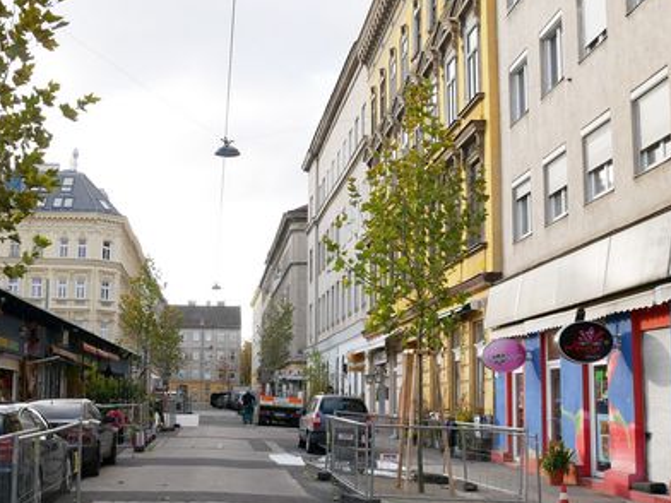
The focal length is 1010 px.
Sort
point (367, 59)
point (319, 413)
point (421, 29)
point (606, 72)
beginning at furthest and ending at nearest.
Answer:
point (367, 59)
point (421, 29)
point (319, 413)
point (606, 72)

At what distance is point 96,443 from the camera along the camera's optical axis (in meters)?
19.2

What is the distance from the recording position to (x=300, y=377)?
191 feet

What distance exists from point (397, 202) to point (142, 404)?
46.0 feet

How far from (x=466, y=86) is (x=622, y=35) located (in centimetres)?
1086

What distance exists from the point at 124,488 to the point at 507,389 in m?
11.4

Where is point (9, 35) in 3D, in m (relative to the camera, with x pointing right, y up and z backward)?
(-2.82, 1.87, -8.52)

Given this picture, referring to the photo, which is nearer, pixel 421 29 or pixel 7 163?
pixel 7 163

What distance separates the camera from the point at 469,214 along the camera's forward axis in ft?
62.0

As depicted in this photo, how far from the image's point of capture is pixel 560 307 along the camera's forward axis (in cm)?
2049

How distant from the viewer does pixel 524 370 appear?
23658 millimetres

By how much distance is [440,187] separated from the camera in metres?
18.5

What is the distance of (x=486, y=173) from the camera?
26.3 meters

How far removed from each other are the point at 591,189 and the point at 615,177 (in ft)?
5.05

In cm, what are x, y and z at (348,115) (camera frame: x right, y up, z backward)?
(68, 742, -5528)

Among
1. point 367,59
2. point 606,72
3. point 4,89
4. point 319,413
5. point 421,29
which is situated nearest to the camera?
point 4,89

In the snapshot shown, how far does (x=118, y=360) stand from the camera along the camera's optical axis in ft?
185

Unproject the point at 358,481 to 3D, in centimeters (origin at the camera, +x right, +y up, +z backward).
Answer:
(36, -365, -1613)

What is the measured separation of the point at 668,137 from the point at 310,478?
937 centimetres

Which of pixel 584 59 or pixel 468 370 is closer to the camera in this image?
pixel 584 59

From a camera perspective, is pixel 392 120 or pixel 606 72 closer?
pixel 606 72

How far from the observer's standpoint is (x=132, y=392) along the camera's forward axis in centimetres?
3958

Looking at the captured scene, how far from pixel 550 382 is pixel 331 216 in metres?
39.9
